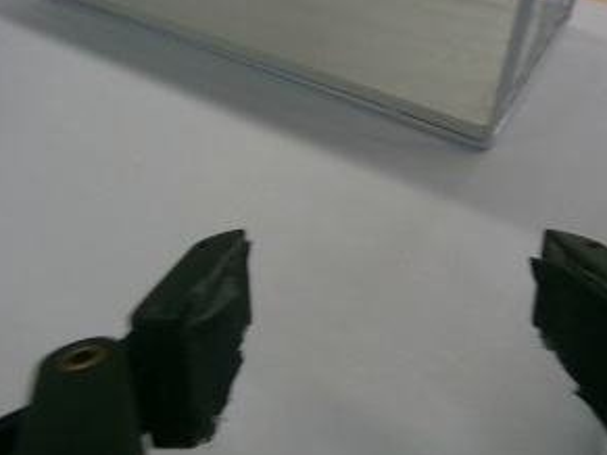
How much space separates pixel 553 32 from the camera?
29.9cm

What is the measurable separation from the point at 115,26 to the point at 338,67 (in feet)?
0.65

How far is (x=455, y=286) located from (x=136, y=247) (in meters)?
0.15

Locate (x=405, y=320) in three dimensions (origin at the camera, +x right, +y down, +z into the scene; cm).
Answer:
(4.3, 3.9, 18.7)

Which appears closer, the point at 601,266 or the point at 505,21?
the point at 601,266

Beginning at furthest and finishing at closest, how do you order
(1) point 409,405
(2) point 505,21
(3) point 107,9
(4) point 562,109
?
1. (3) point 107,9
2. (2) point 505,21
3. (4) point 562,109
4. (1) point 409,405

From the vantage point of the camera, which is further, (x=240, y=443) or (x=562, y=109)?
(x=562, y=109)

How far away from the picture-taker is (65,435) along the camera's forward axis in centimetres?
5.5

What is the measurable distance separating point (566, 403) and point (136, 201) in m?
0.22

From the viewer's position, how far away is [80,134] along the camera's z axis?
29.0 centimetres

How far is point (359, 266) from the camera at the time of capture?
0.21m

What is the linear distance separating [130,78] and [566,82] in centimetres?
28.9

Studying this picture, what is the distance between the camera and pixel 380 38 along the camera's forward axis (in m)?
0.29

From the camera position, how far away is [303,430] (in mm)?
165

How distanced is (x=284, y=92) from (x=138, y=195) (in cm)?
11.0

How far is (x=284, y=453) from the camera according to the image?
16.1 cm

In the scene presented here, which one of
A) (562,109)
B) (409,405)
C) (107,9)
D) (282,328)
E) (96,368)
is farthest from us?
(107,9)

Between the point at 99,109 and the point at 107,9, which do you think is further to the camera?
the point at 107,9

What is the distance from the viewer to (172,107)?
11.71 inches

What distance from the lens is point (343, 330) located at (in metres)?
0.19

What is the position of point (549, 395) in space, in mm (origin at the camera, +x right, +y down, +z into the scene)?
(93, 63, 160)

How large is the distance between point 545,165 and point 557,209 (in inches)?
1.22

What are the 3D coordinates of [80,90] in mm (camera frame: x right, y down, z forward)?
(-147, -91, 320)
